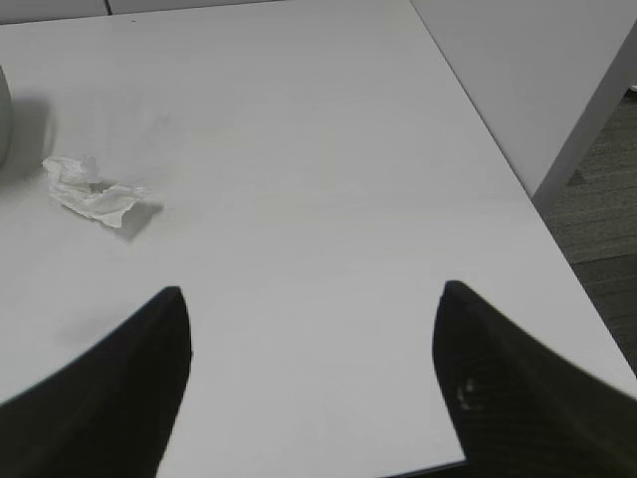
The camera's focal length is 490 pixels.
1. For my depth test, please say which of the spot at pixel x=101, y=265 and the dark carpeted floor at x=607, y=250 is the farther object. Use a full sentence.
Of the spot at pixel x=101, y=265 and the dark carpeted floor at x=607, y=250, the one with the larger depth is the dark carpeted floor at x=607, y=250.
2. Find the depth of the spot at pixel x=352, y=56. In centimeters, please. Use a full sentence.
From where the picture was taken, the spot at pixel x=352, y=56 is about 58.3 centimeters away.
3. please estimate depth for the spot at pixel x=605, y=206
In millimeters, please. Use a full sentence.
Looking through the camera, the spot at pixel x=605, y=206 is about 1406 millimeters away.
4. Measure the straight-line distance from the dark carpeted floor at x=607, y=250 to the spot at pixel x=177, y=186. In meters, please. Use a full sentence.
The 3D distance between the dark carpeted floor at x=607, y=250 and the spot at pixel x=177, y=186 comes to 1.256 meters.
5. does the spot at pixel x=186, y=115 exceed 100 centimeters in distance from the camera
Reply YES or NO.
NO
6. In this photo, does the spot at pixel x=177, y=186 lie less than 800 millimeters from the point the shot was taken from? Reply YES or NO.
YES
